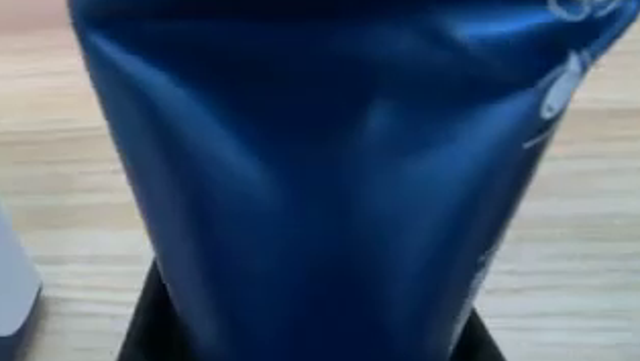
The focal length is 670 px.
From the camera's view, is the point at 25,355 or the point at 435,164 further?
the point at 25,355

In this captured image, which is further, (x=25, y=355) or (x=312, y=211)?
(x=25, y=355)

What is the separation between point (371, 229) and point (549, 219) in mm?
181

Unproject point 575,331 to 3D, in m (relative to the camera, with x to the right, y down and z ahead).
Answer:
(0.068, 0.041, 0.192)

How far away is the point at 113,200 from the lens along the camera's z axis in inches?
9.37

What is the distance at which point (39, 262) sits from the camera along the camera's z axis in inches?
8.50

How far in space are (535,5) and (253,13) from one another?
2.0 cm

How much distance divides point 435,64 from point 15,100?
0.958ft

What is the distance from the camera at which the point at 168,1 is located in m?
0.047

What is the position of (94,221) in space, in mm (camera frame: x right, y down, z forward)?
(-80, 14, 231)

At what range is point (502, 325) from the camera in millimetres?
194

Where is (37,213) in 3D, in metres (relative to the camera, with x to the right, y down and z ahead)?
(-0.104, 0.012, 0.236)

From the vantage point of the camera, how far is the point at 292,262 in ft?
0.183

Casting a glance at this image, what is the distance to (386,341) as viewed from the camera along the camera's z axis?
0.201 ft

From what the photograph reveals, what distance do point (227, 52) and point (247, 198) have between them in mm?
12

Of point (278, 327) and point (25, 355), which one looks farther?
point (25, 355)

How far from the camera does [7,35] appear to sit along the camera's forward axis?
0.353m

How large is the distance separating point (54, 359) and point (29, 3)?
270 millimetres

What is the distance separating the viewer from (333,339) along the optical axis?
60mm

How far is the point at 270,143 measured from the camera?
50 millimetres
